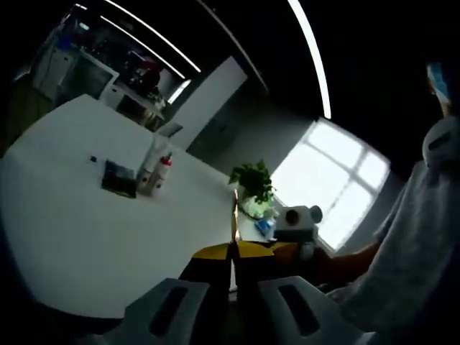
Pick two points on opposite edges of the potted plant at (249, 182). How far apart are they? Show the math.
Actual size ≈ 33.8 cm
Endpoints: (244, 163), (255, 202)
Size in the image = √((255 − 244)² + (202 − 163)²) = 41 px
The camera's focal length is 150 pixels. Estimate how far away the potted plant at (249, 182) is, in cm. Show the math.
Depth = focal length × actual size ÷ size in the image = 150 × 33.8 ÷ 41 = 123.7 cm
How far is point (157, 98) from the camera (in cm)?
435.9
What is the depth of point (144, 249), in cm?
26.9
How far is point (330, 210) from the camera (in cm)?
201.3
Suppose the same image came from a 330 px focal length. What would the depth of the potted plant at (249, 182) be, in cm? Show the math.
Depth = focal length × actual size ÷ size in the image = 330 × 33.8 ÷ 41 = 272.0 cm
